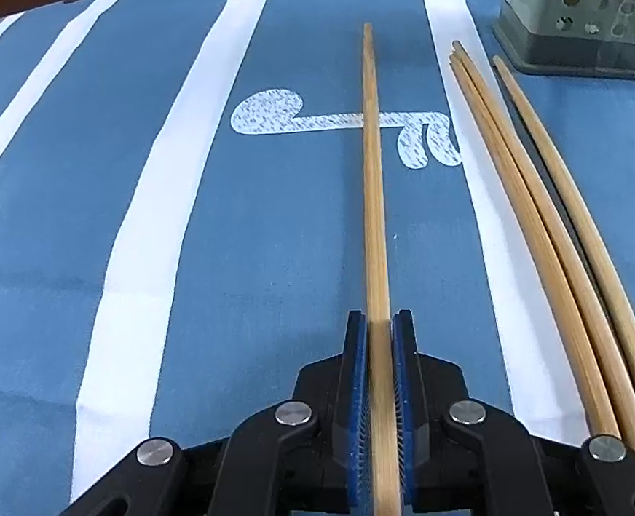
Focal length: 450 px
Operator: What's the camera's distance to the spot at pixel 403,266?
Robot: 5.7 in
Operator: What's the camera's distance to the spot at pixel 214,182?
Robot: 6.7 in
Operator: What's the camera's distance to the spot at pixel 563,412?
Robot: 4.4 in
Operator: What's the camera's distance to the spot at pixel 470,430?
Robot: 2.9 in
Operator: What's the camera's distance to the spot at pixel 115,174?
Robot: 7.0 in
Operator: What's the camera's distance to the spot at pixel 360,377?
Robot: 3.8 in
